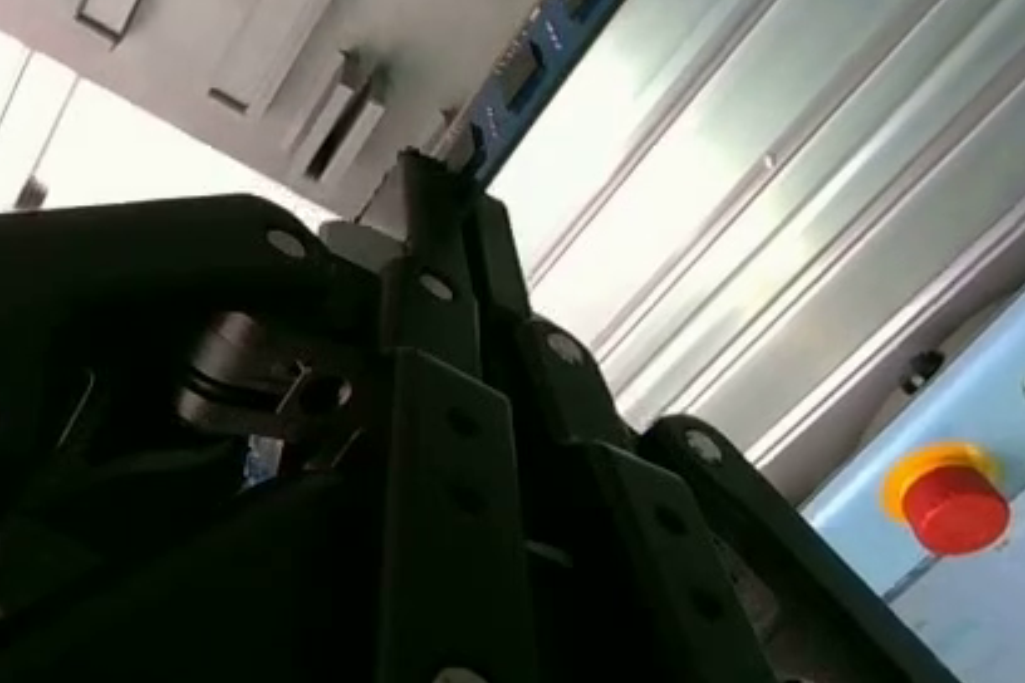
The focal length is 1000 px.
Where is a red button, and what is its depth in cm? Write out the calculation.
Pixel: (955, 508)
Opposite edges: (932, 471), (979, 548)
Apparent size = √((979 − 932)² + (548 − 471)²) = 90 px
Real size ≈ 2.9 cm
Distance = focal length × real size / apparent size = 1000 × 2.9 / 90 = 32.2 cm
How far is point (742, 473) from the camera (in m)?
0.124
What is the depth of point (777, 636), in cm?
10.7
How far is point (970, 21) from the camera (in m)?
0.291
